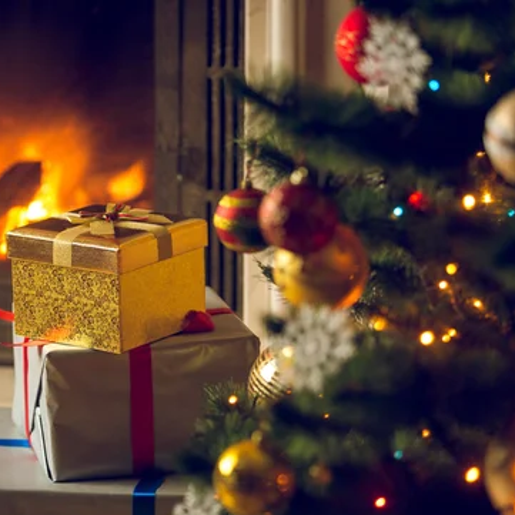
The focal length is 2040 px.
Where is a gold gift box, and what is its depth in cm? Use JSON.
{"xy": [107, 277], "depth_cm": 147.8}
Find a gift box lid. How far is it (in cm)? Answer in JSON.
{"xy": [107, 238], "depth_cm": 148.1}
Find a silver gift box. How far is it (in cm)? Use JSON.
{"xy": [123, 397], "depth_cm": 150.0}
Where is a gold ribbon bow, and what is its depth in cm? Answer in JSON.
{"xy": [109, 228], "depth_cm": 149.3}
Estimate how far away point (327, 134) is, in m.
1.146
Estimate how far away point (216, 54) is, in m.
1.904
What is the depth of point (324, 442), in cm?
117.3
